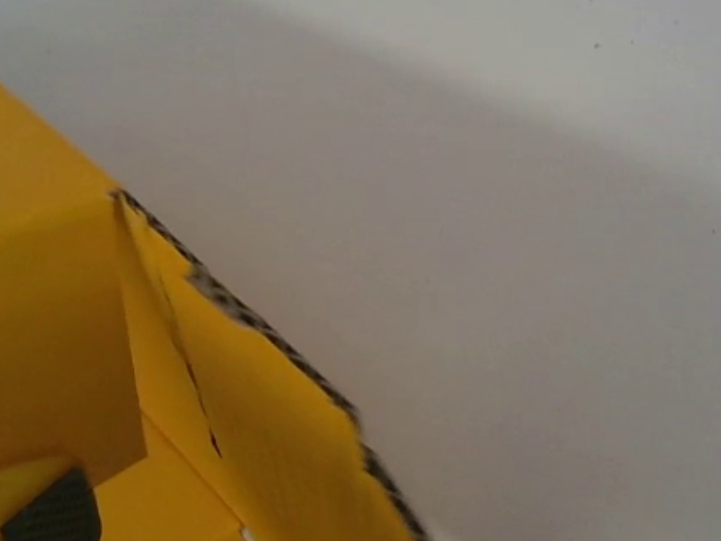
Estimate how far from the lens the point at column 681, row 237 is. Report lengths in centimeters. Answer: Around 18.6 centimeters
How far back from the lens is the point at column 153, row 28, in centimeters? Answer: Around 24.8 centimeters
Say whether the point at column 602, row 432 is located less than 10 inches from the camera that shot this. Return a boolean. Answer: True
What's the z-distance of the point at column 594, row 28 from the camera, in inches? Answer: Around 8.3 inches
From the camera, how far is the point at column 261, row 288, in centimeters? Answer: Around 20.9 centimeters
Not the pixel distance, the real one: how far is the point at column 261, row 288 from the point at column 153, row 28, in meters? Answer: Around 0.113 meters
